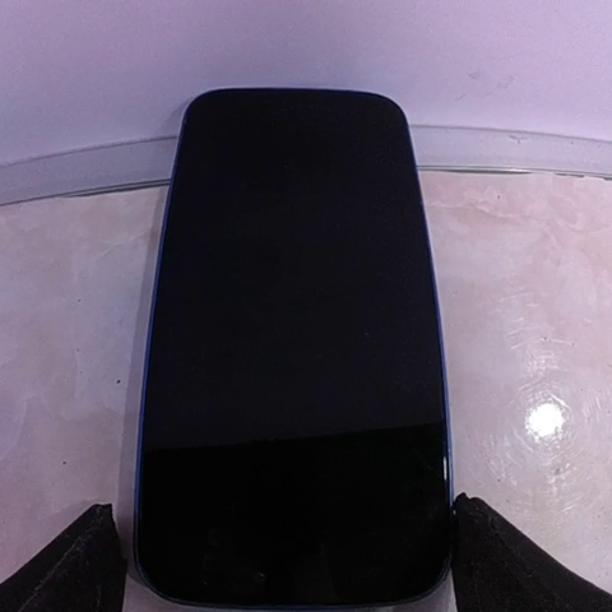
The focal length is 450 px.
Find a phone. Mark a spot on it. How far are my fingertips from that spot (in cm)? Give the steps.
Where the fingertips would meet: at (286, 529), depth ≈ 9.4 cm
Phone: at (295, 466), depth ≈ 9.5 cm
Ahead = object depth − fingertip depth = 9.5 − 9.4 = 0.1 cm
Right of the fingertips ≈ 0.2 cm
Down from the fingertips ≈ -1.6 cm
Total distance = √(ahead² + right² + down²) = √(0.1² + 0.2² + (-1.6)²) = 1.6 cm
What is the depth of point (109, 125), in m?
0.146
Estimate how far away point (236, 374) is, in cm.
10.2
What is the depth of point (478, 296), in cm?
11.8
